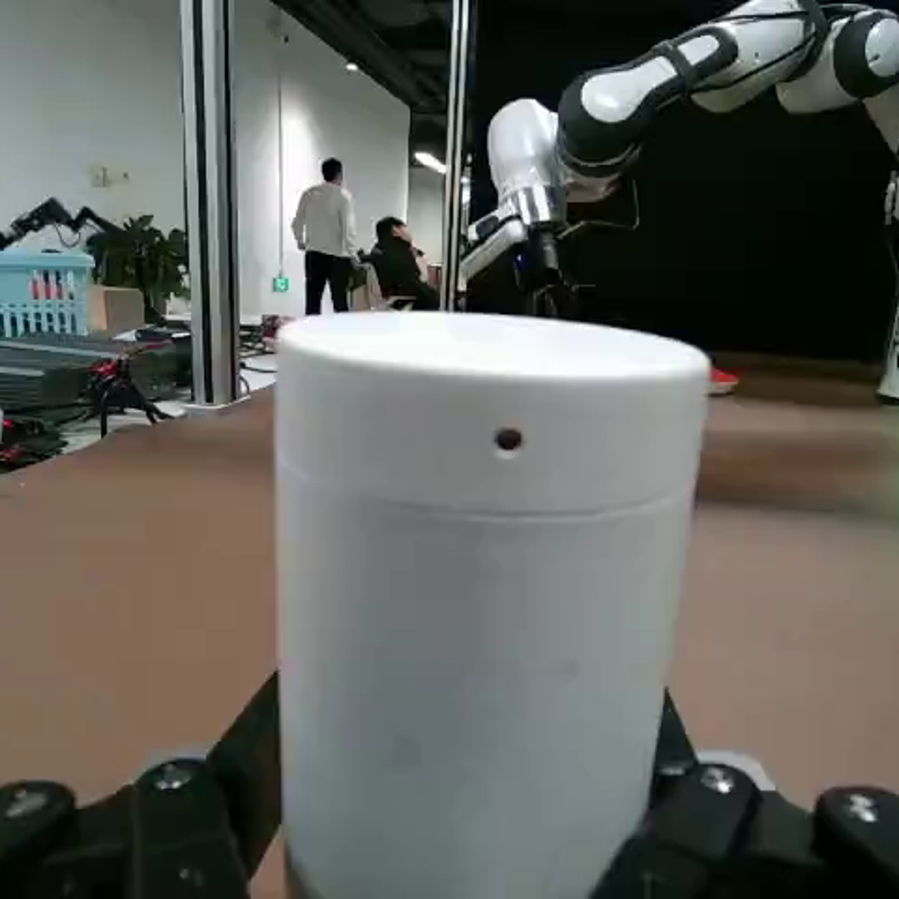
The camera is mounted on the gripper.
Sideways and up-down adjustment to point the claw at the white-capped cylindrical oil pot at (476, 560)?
right: 6 mm, up: 48 mm
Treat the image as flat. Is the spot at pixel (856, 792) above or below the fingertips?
below
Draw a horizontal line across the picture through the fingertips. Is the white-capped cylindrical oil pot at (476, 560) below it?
no
